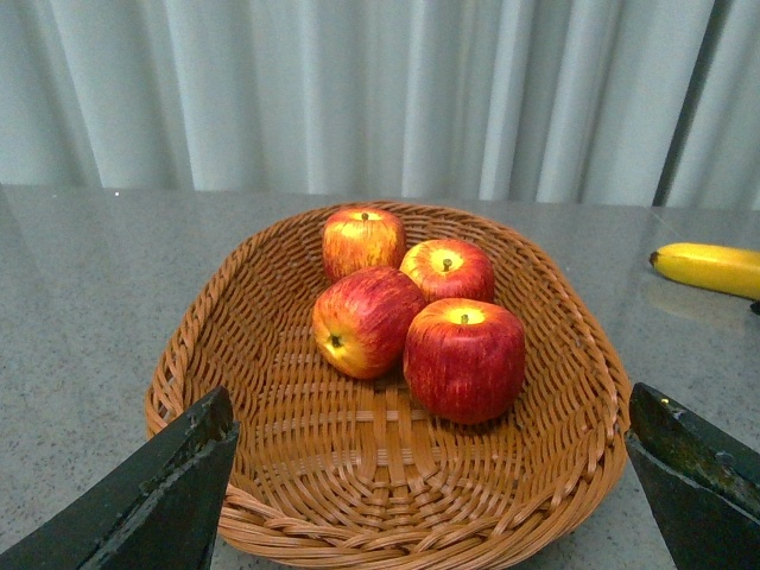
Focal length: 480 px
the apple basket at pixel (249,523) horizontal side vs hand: left
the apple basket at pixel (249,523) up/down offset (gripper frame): down by 8.3 cm
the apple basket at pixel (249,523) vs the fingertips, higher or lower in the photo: lower
